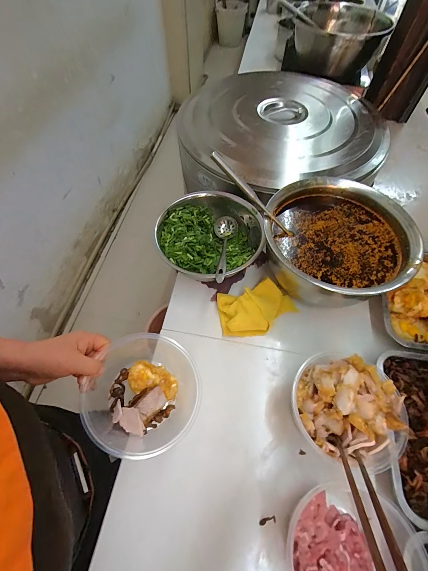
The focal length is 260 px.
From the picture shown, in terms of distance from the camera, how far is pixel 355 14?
103.1cm

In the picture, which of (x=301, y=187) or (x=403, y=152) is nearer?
(x=301, y=187)

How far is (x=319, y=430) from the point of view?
388mm

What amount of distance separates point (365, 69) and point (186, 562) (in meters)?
1.566

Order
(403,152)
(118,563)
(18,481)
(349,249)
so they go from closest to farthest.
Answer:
(18,481) < (118,563) < (349,249) < (403,152)

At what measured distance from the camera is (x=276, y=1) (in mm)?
1747

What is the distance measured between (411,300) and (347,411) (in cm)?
34.0

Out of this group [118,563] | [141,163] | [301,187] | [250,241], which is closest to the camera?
[118,563]

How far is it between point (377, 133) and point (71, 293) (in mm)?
1470

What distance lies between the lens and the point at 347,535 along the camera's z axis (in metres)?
0.385

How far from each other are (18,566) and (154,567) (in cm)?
30.0

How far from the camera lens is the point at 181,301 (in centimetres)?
61.6

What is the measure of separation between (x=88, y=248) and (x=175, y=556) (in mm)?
1462

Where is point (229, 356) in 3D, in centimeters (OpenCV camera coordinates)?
(3.2, 14.9, 54.8)

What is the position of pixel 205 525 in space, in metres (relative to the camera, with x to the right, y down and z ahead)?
(-0.014, 0.374, 0.405)

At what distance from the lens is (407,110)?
99.6 cm

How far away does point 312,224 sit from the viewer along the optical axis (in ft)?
1.899

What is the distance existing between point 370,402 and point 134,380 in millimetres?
378

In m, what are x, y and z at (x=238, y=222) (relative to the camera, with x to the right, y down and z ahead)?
(0.065, -0.167, 0.694)

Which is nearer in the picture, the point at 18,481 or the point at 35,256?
the point at 18,481

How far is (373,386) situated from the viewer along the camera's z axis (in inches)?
15.47

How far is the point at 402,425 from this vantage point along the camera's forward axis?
381mm

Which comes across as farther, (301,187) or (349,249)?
(301,187)
